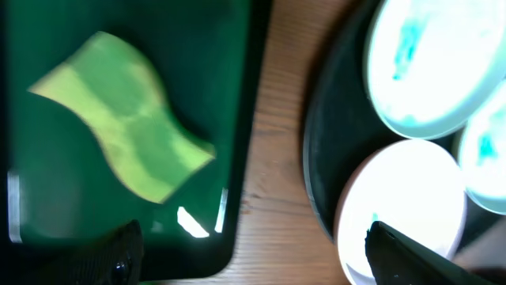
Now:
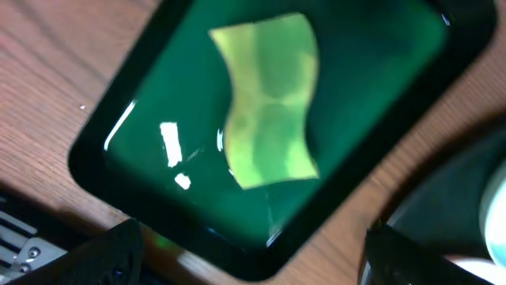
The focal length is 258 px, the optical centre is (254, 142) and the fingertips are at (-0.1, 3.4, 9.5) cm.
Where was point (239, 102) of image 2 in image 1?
[102, 135]
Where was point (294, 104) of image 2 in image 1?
[151, 110]
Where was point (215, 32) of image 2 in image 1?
[36, 88]
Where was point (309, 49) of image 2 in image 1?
[131, 58]
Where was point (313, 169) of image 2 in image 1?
[207, 152]
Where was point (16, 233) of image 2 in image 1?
out of view
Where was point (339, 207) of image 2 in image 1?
[246, 166]
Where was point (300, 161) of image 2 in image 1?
[190, 153]
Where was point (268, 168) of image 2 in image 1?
[169, 174]
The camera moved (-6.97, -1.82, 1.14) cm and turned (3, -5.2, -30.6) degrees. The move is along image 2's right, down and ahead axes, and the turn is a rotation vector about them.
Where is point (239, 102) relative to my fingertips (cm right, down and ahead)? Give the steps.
Same point in image 1: (102, 135)
Lens distortion: small
Corrected for the turn = (102, 135) rotated by (-3, 5.2, 30.6) degrees = (152, 81)
Shift in x = 152 - 239 = -87 px
Pixels from centre = 152 - 254 = -102 px
Depth = (focal length · move right - pixels from centre · move ahead) / shift = (258 · (-6.97) - (-102) · 1.14) / (-87) = (-1798.26 - (-116.28)) / (-87) = -1681.98 / (-87) = 19.3 cm
Right of the camera = (x - centre x) · depth / focal length = (239 - 254) · 19.3 / 258 = -1.1 cm
Down from the camera = (y - centre y) · depth / focal length = (102 - 142) · 19.3 / 258 = -3.0 cm
Offset = (right, down, depth) - fingertips = (-1.1, -3.0, 19.3) - (-0.1, 3.4, 9.5) = (-1.0, -6.4, 9.8) cm
Would closing now pinch that exact spot? no
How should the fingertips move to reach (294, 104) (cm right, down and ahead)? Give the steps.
Same point in image 1: (151, 110)
Lens distortion: small
Corrected for the turn = (151, 110) rotated by (-3, 5.2, 30.6) degrees = (203, 84)
Shift in x = 203 - 294 = -91 px
Pixels from centre = 203 - 254 = -51 px
Depth = (focal length · move right - pixels from centre · move ahead) / shift = (258 · (-6.97) - (-51) · 1.14) / (-91) = (-1798.26 - (-58.14)) / (-91) = -1740.12 / (-91) = 19.1 cm
Right of the camera = (x - centre x) · depth / focal length = (294 - 254) · 19.1 / 258 = 3.0 cm
Down from the camera = (y - centre y) · depth / focal length = (104 - 142) · 19.1 / 258 = -2.8 cm
Offset = (right, down, depth) - fingertips = (3.0, -2.8, 19.1) - (-0.1, 3.4, 9.5) = (3.1, -6.2, 9.6) cm
Would closing now pinch that exact spot? no
